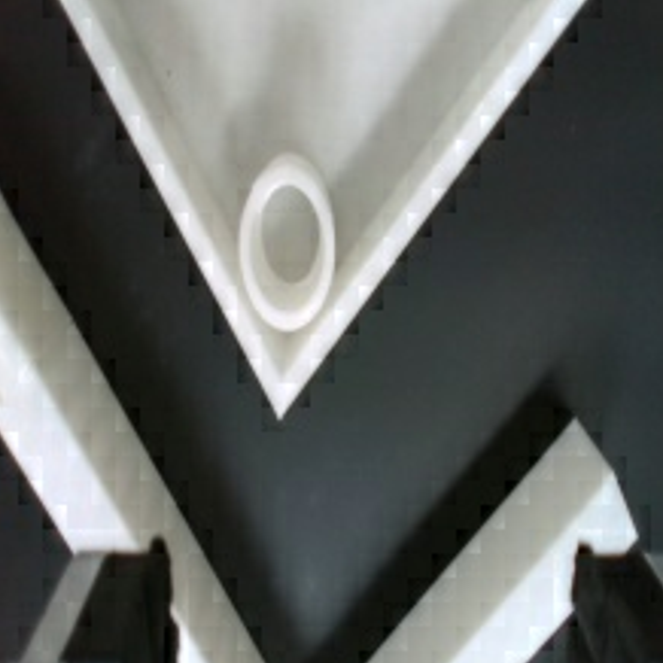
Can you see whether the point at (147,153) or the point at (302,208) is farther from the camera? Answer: point at (302,208)
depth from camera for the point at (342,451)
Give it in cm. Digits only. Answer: 20.4
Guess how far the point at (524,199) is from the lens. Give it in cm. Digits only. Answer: 18.7
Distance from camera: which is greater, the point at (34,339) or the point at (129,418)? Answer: point at (129,418)
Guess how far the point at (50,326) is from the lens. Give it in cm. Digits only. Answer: 18.0
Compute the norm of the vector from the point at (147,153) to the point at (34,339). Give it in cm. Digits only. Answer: 6.1
